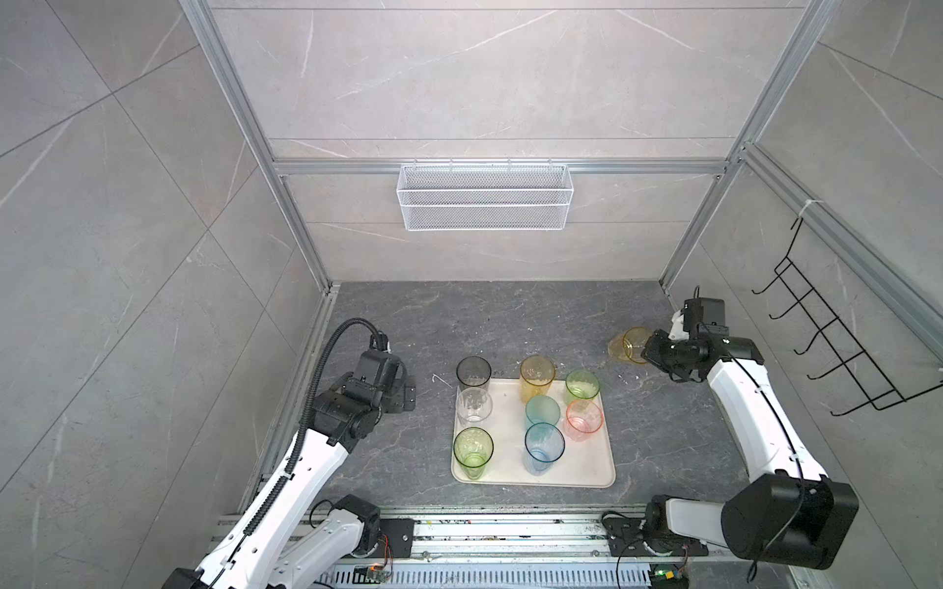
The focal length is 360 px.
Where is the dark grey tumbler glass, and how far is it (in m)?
(471, 372), 0.858 m
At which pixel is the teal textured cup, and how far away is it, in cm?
(540, 409), 87.8 cm
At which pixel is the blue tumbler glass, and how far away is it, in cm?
(542, 448), 85.7 cm
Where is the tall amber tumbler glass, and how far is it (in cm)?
(538, 371), 85.6 cm
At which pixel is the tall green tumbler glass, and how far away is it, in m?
(473, 452), 0.846 m
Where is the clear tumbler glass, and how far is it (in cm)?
(474, 404), 86.9 cm
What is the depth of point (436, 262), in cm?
121.9
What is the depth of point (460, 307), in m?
1.168
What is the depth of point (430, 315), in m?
1.149
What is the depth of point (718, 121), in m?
0.875
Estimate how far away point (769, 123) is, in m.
0.850
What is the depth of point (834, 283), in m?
0.697
